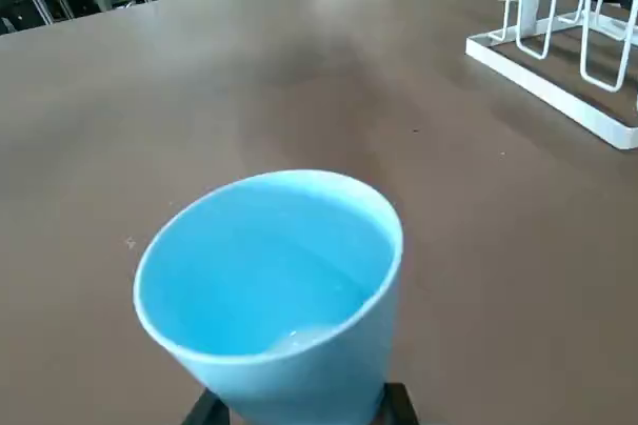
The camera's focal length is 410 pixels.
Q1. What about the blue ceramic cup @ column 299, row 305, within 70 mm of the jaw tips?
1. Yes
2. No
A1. 1.

